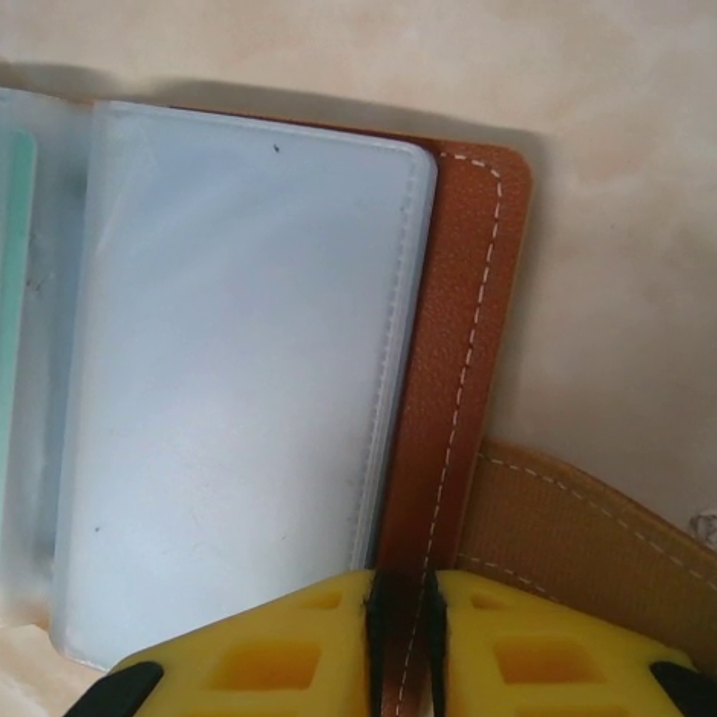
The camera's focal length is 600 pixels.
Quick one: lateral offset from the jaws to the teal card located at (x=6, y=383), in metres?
0.07 metres left to line up with the teal card located at (x=6, y=383).
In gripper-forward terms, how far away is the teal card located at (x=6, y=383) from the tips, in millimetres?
Approximately 24 millimetres.
